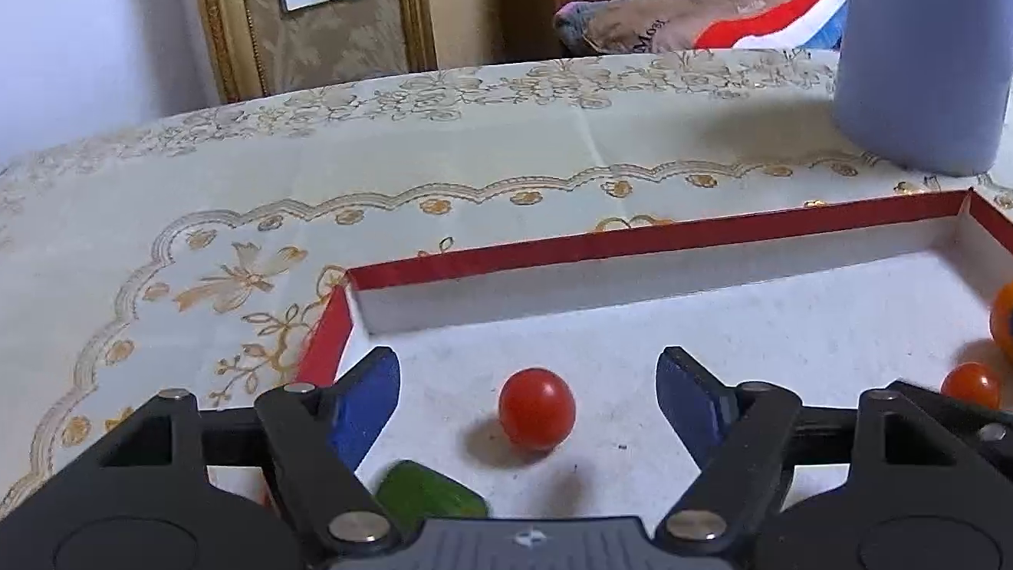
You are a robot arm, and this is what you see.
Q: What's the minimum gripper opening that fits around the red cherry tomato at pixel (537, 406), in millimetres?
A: Looks like 26 mm.
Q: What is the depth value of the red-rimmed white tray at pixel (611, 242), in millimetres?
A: Depth: 232 mm.
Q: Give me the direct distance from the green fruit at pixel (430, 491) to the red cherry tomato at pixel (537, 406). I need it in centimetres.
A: Estimated: 5 cm.
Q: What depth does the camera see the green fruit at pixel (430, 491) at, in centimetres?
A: That's 14 cm.
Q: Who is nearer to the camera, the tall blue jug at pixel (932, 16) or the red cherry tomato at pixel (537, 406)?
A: Going with the red cherry tomato.
